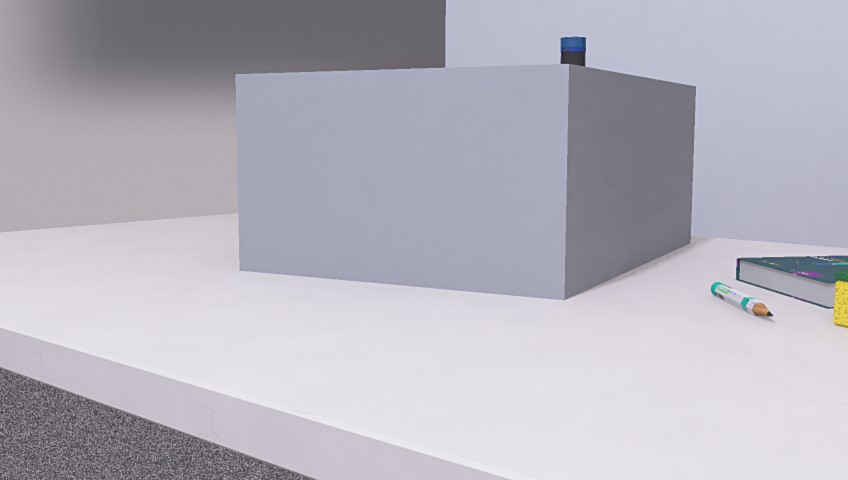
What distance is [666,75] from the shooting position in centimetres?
146.3

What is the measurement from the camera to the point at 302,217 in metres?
0.799

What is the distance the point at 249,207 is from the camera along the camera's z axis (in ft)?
2.705

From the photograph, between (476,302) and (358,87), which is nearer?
(476,302)

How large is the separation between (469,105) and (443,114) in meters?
0.023

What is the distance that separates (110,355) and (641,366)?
0.944 feet

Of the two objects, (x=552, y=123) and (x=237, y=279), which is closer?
(x=552, y=123)

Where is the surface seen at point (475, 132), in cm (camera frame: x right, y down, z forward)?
(3.9, -8.1, 71.6)

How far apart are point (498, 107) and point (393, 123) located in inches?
3.56

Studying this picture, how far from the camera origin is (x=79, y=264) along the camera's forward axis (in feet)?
2.863

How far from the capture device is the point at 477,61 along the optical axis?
1.699 meters

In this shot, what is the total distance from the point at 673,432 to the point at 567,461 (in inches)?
2.36

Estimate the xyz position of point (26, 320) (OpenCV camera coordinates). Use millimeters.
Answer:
(-258, 52, 619)

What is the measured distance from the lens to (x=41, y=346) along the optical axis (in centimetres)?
57.2

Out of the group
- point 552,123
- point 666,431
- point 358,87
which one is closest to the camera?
point 666,431

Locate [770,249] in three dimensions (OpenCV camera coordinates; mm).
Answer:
(361, 10, 994)

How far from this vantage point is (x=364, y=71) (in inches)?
29.77

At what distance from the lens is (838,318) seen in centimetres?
60.4

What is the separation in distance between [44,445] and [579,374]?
9.095ft

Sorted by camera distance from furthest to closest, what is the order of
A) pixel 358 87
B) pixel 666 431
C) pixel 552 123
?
pixel 358 87 > pixel 552 123 > pixel 666 431

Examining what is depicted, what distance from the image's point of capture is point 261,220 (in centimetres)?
82.0

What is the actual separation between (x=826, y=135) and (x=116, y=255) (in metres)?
0.950

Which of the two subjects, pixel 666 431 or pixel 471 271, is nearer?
pixel 666 431
